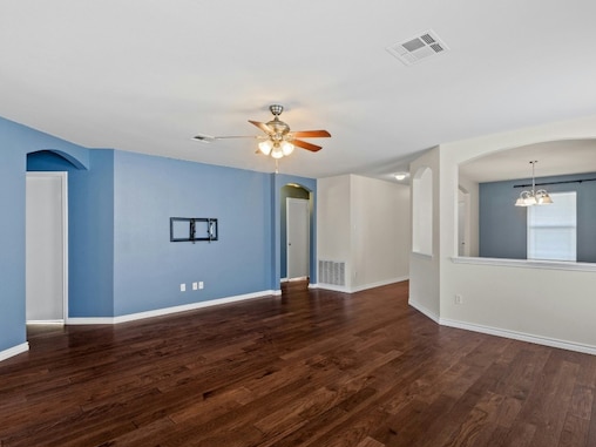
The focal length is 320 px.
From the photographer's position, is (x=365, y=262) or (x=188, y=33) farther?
(x=365, y=262)

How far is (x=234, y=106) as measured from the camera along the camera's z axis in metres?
3.20

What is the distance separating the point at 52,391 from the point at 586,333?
5.30 m

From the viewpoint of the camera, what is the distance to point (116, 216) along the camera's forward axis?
199 inches

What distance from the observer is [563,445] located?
183 cm

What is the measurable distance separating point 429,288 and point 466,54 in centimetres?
355

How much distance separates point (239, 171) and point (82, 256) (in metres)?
2.88

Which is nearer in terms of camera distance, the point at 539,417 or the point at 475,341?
the point at 539,417

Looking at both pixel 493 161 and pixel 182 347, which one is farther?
pixel 493 161

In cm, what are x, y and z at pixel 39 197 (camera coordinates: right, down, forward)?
(-375, -37, 510)

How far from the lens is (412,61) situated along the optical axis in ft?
7.44

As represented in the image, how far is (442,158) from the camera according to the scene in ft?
14.4

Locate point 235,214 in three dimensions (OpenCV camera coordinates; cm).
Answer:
(-118, -18, 638)

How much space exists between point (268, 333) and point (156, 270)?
91.1 inches

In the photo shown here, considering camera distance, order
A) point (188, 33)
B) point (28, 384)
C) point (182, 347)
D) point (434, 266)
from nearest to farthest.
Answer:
point (188, 33), point (28, 384), point (182, 347), point (434, 266)

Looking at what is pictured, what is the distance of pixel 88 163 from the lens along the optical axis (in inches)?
199

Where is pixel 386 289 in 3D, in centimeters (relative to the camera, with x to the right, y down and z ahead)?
(205, 150, 709)

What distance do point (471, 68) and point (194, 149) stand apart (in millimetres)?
3880

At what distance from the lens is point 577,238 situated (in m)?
6.45

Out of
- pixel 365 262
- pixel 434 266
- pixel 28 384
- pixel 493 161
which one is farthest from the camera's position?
pixel 365 262

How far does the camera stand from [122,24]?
6.64 ft

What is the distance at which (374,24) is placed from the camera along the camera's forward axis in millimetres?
1882

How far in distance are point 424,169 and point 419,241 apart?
4.56ft
